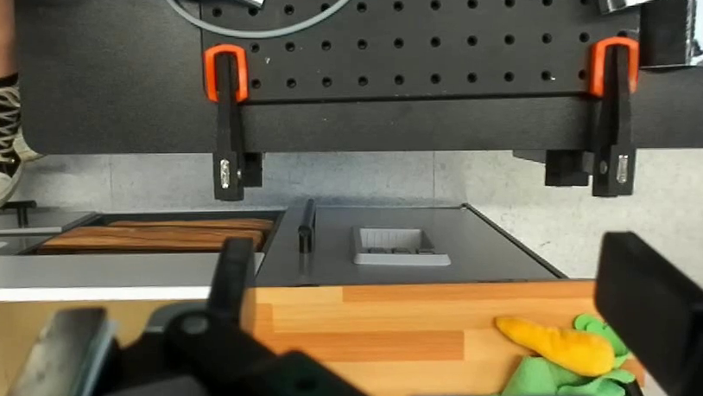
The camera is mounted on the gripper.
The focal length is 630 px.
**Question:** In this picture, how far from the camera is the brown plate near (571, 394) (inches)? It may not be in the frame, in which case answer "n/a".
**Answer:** n/a

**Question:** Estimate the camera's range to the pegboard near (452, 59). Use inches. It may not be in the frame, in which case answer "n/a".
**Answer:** Maybe 17.9 in.

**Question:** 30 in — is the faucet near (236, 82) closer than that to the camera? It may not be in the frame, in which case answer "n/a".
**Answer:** n/a

